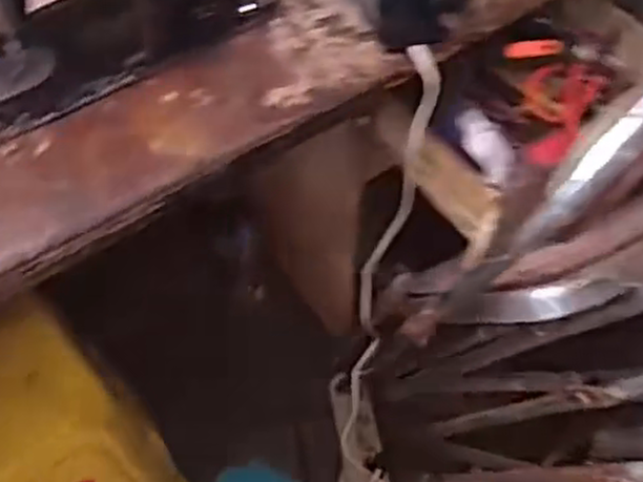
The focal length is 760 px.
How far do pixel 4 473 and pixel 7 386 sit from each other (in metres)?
0.090

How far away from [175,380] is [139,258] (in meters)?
0.253

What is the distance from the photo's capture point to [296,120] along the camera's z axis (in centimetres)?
76.4

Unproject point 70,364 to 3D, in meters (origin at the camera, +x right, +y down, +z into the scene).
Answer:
(-0.288, 0.139, 0.858)

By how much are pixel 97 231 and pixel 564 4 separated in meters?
0.695

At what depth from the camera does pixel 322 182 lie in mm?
1062

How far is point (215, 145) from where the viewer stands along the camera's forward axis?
735 millimetres

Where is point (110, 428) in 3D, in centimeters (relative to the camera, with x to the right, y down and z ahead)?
(-26.3, 22.9, 94.1)

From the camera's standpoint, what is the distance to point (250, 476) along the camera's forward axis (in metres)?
1.240

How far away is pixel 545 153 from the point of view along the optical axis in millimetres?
864

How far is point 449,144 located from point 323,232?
0.350 meters

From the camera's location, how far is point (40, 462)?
85.0 cm

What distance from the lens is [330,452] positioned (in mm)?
1294

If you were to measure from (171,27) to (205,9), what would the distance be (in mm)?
44

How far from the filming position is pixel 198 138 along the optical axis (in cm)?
74.1

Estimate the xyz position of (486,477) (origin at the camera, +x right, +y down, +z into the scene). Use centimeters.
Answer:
(21.8, 31.8, 113.1)

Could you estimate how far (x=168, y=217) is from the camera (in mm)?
1474

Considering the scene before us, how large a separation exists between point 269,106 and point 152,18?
176mm
